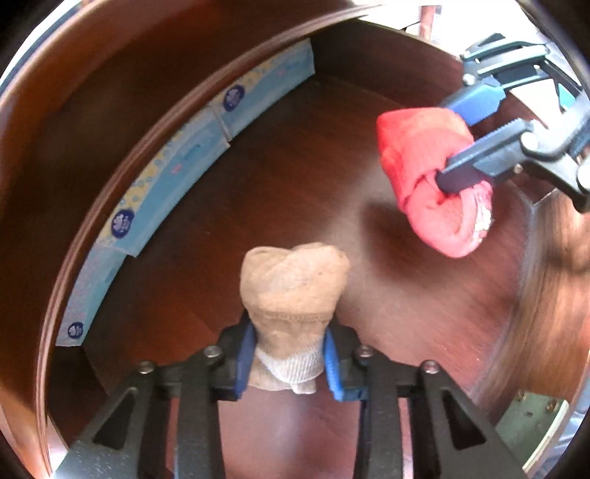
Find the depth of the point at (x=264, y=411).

~5.5 in

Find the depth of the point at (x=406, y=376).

~2.5 in

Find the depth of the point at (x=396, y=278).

~5.9 in

